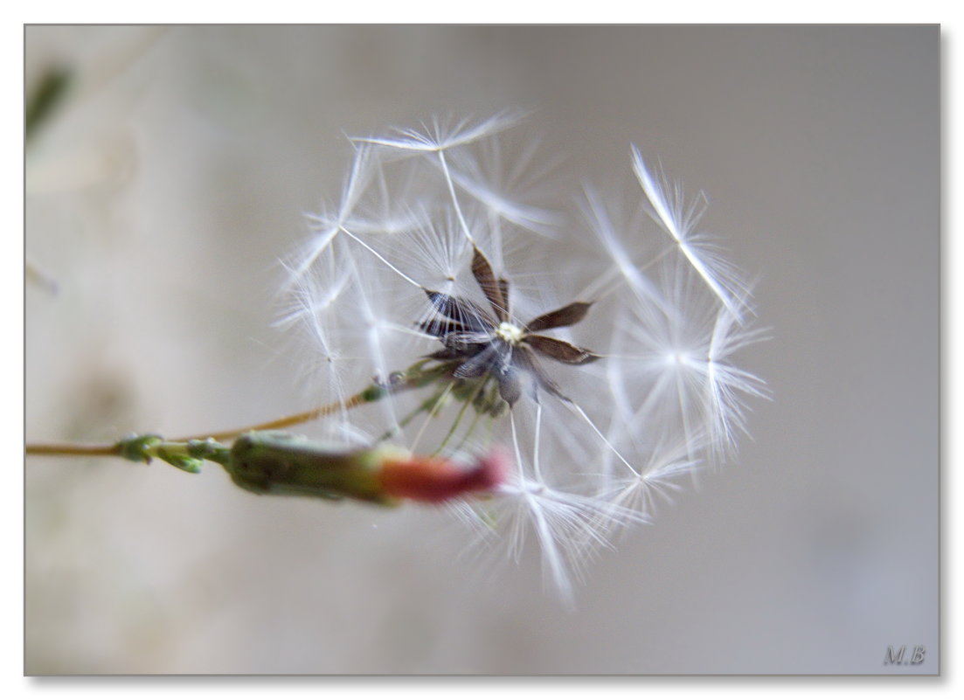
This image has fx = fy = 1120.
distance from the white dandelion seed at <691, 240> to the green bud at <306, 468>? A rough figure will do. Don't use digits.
one inch
